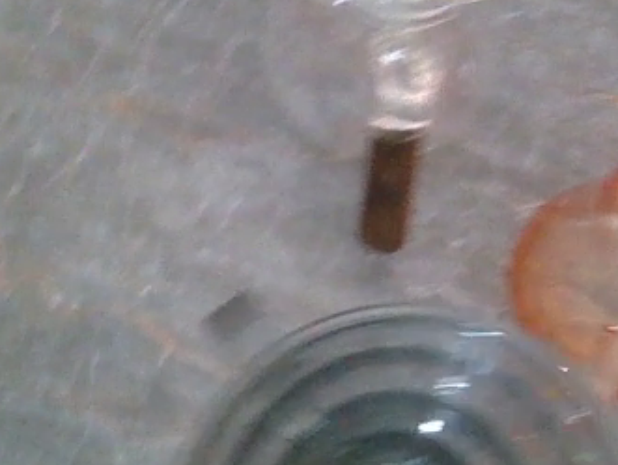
(1) i need the depth for the surface at column 234, row 155
Measure in inches.
Solution: 14.5
(2) So how far is the surface at column 12, row 187 from the surface at column 114, row 393? Measure in inches.
Solution: 4.4
(3) Report the depth value at the surface at column 213, row 368. Measure in inches.
Solution: 13.2
(4) Say the depth of the surface at column 12, row 187. Measure in inches.
Solution: 14.4
(5) Estimate, in the real 3D scene, the distance from the surface at column 234, row 155 to the surface at column 215, row 357. Measure in inches.
Solution: 3.9
(6) Range to the surface at column 114, row 393? Measure in inches.
Solution: 13.1
(7) How far is the surface at column 215, row 357 from me, looking through this camera? Measure in inches.
Solution: 13.2
(8) Give the depth of the surface at column 152, row 391 relative to the camera. Measure in inches.
Solution: 13.1
